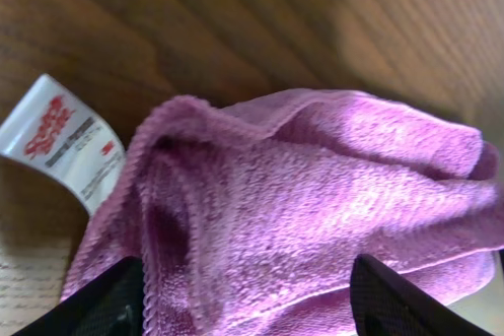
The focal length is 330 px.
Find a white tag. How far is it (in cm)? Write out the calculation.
Pixel: (53, 136)
Edges: (45, 172), (91, 111)
Span in pixels = √((91 − 45)² + (172 − 111)²) = 76 px
True span ≈ 2.1 cm
Distance = focal length × true span ÷ span in pixels = 330 × 2.1 ÷ 76 = 9.1 cm
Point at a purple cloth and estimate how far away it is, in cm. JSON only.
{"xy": [254, 185], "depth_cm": 11.7}
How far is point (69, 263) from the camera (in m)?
0.102
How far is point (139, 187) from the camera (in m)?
0.100
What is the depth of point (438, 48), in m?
0.179
